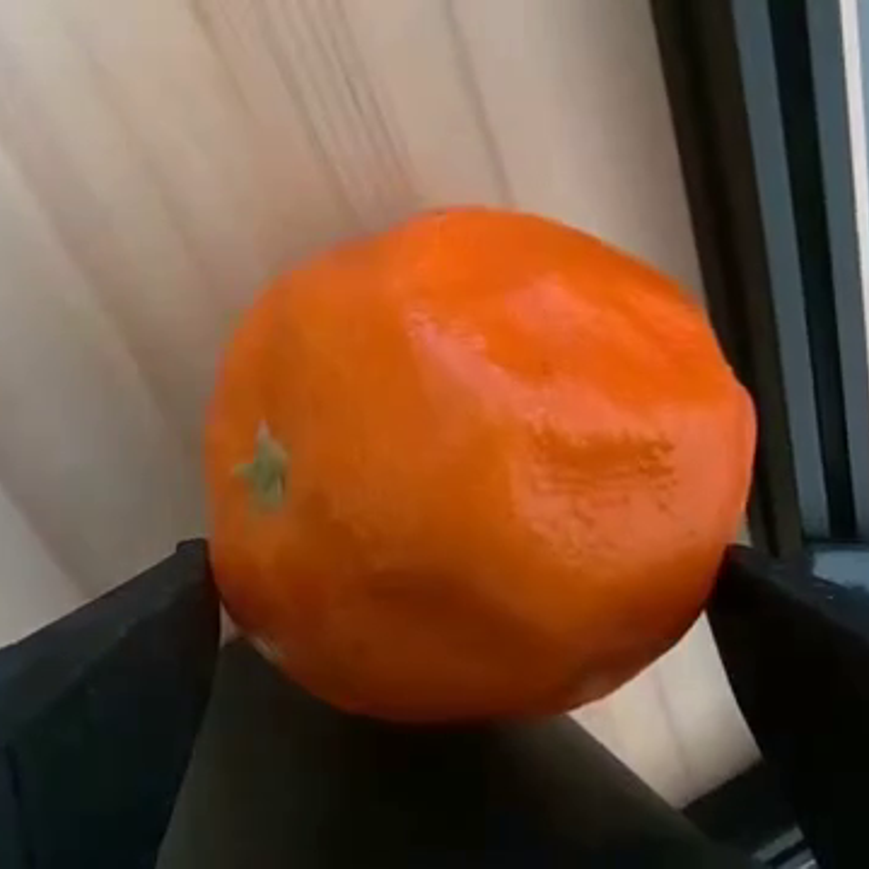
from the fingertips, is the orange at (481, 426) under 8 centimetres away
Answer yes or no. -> yes
